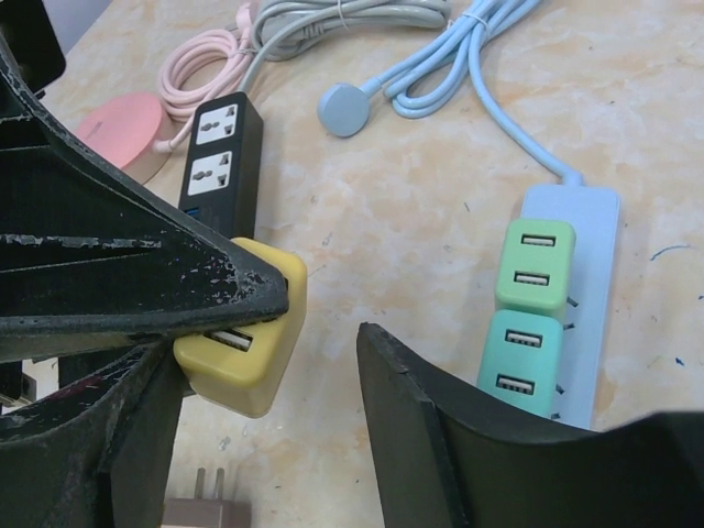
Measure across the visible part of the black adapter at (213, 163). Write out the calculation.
Actual span ≈ 5.6 cm
Edge pixels: (187, 161), (259, 167)
Apparent span = √((259 − 187)² + (167 − 161)²) = 72 px
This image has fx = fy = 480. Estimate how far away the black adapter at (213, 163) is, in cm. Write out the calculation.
Depth = focal length × actual span ÷ apparent span = 480 × 5.6 ÷ 72 = 37.3 cm
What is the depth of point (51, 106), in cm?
57.7
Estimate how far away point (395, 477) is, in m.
0.102
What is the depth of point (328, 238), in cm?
32.4
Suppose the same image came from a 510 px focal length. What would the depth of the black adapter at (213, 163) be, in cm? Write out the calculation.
Depth = focal length × actual span ÷ apparent span = 510 × 5.6 ÷ 72 = 39.7 cm
